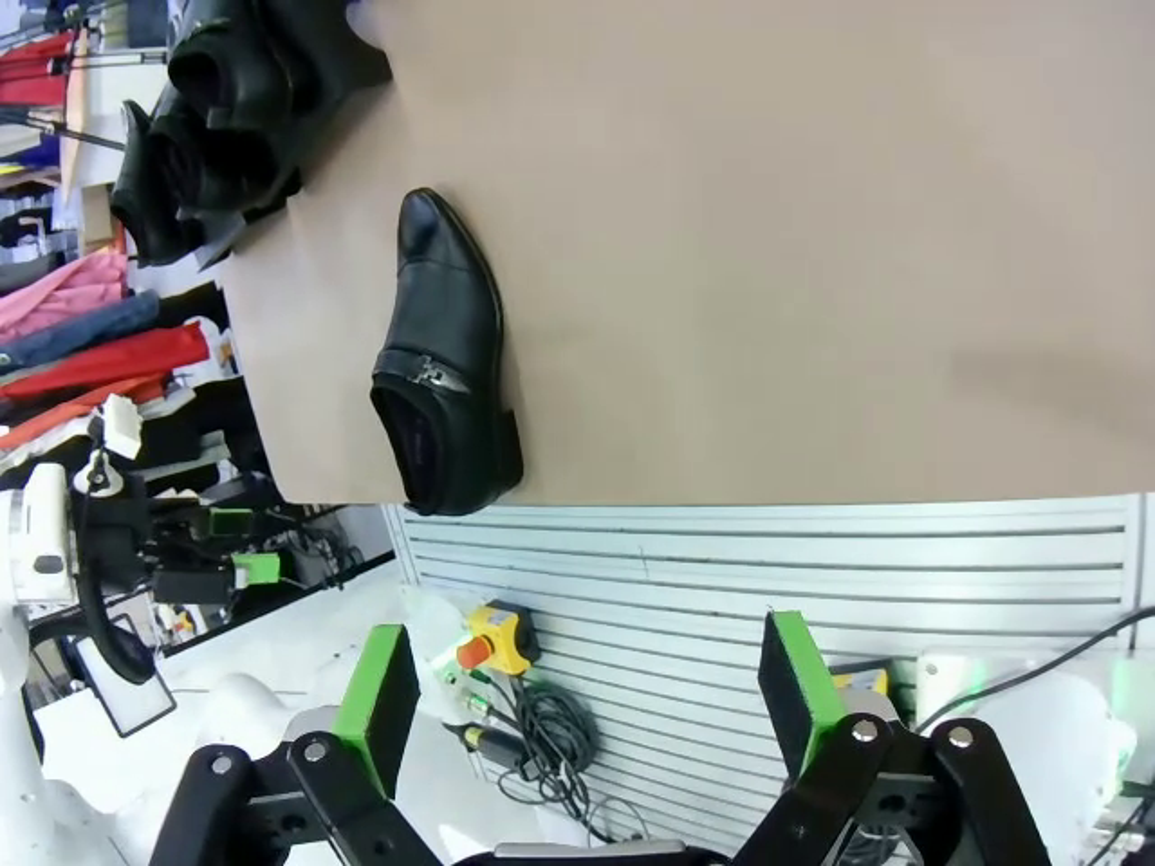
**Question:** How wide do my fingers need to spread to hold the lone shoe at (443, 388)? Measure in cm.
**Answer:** 10.3 cm

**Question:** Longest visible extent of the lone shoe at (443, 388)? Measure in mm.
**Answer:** 270 mm

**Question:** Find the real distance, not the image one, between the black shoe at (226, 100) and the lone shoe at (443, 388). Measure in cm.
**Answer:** 33.7 cm

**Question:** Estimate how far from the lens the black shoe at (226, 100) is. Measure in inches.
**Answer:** 18.4 in

